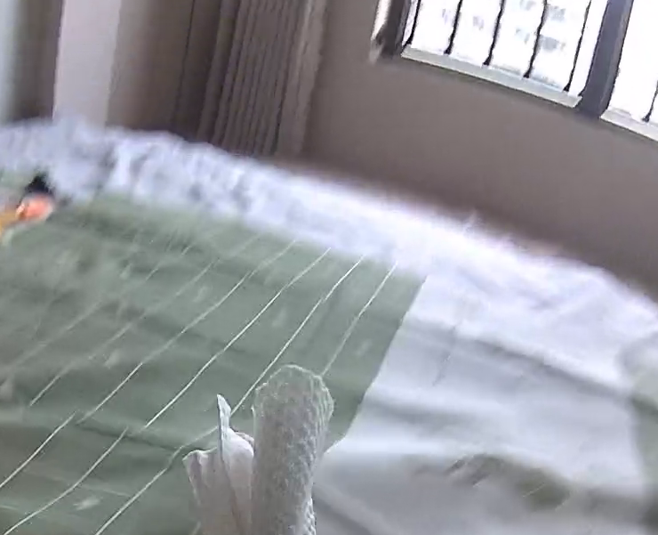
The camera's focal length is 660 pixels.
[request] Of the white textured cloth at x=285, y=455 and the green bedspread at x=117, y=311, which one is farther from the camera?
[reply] green bedspread
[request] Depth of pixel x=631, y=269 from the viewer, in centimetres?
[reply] 187.8
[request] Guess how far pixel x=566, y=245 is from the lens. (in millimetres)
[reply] 1940
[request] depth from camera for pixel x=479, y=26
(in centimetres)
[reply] 196.4
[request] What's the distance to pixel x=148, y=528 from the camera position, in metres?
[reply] 0.373
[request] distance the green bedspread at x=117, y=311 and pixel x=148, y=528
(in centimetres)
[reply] 34.0
